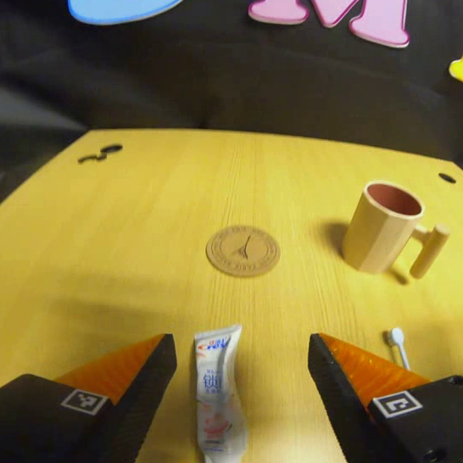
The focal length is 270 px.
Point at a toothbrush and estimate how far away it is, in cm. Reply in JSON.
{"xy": [398, 342], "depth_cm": 22.9}
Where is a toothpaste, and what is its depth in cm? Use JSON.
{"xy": [219, 396], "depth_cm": 17.6}
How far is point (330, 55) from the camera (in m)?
0.45
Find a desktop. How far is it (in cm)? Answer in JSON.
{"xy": [86, 263], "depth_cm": 29.4}
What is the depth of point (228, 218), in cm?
40.0
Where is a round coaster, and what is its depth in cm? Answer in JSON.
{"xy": [242, 250], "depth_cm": 34.7}
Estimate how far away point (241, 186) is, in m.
0.47
